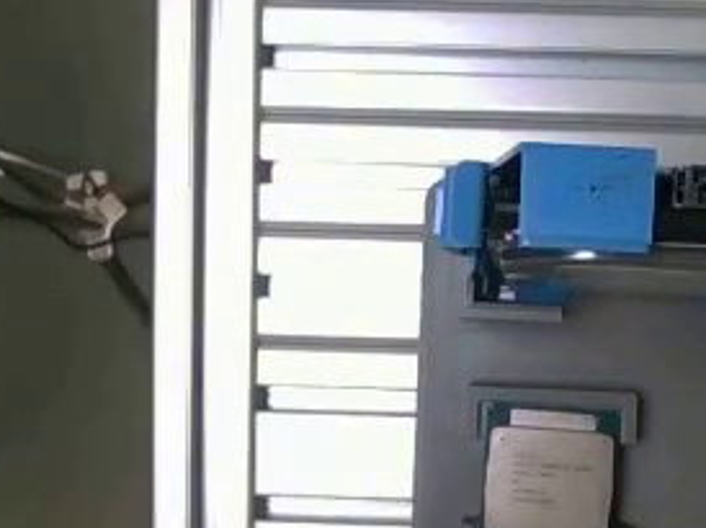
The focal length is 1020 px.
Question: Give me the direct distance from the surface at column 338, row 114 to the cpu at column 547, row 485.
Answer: 0.148 m

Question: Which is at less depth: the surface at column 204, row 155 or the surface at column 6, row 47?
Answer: the surface at column 204, row 155

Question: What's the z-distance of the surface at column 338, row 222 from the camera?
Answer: 0.365 m

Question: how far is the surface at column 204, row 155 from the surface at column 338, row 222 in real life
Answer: 0.054 m

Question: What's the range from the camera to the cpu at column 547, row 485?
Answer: 0.328 m

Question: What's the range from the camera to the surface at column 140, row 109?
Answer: 1.208 m

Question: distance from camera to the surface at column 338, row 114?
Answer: 0.368 m

